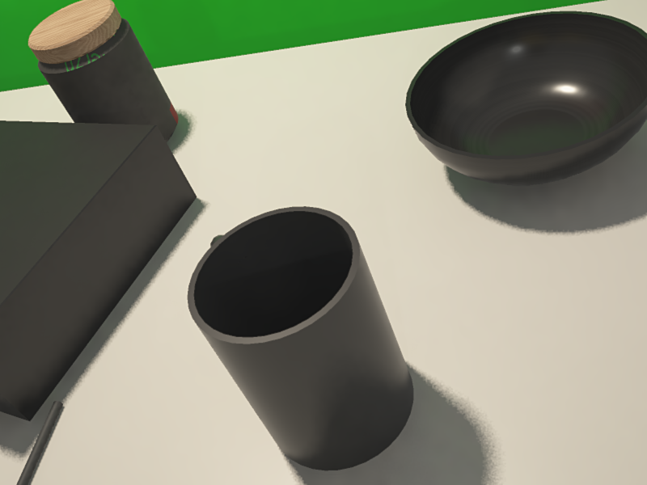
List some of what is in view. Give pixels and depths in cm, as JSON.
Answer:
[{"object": "mug", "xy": [316, 365], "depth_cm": 29.1}]

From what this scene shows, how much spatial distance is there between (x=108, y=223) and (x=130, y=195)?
0.025 metres

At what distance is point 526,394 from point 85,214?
27.6cm

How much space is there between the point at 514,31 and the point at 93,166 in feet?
0.956

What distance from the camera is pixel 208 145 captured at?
579 mm

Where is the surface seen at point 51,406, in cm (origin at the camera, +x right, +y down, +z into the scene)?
(-16.0, 9.6, 43.0)

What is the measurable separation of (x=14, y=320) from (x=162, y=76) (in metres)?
0.346

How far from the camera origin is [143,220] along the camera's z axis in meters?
0.489

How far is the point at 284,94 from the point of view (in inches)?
23.61

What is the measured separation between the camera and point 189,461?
0.372 m

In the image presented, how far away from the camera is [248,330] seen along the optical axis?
0.356m

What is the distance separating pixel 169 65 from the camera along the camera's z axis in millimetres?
945

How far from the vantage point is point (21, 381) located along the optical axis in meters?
0.417

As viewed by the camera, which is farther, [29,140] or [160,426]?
[29,140]

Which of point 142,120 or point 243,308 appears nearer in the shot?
point 243,308

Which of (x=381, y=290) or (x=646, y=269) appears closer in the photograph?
(x=646, y=269)

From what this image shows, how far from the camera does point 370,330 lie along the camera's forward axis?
304mm

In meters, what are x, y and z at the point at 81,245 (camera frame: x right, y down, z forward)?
(-0.147, 0.002, 0.445)
